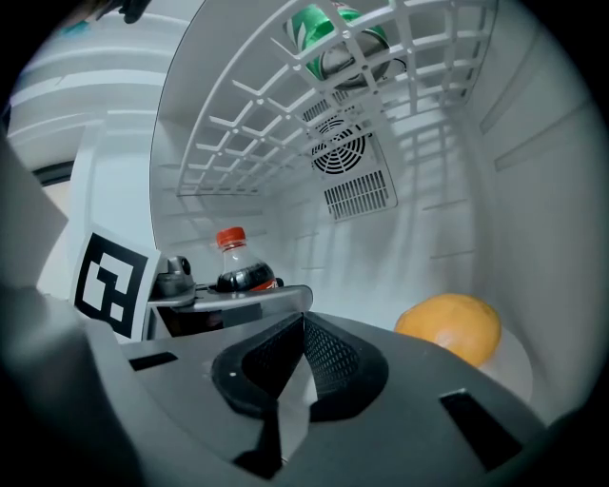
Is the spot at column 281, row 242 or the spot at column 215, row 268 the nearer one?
spot at column 215, row 268
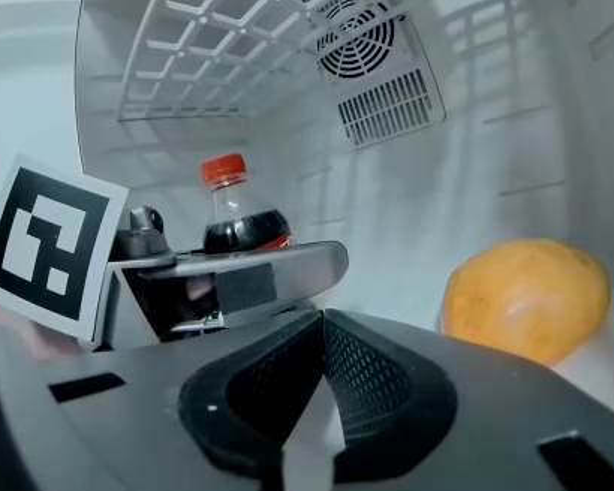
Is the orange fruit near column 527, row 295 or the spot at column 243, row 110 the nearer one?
orange fruit near column 527, row 295
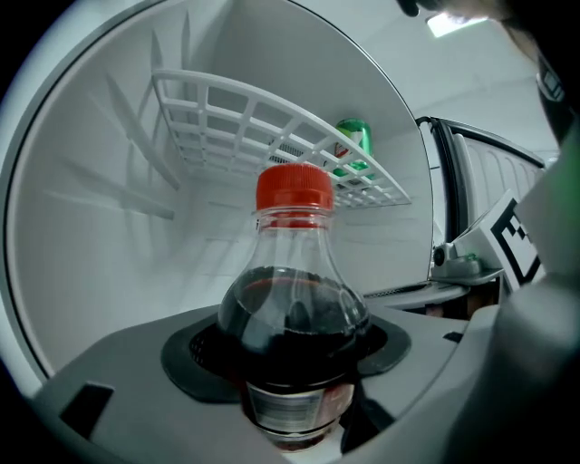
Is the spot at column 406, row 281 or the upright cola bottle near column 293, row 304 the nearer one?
upright cola bottle near column 293, row 304
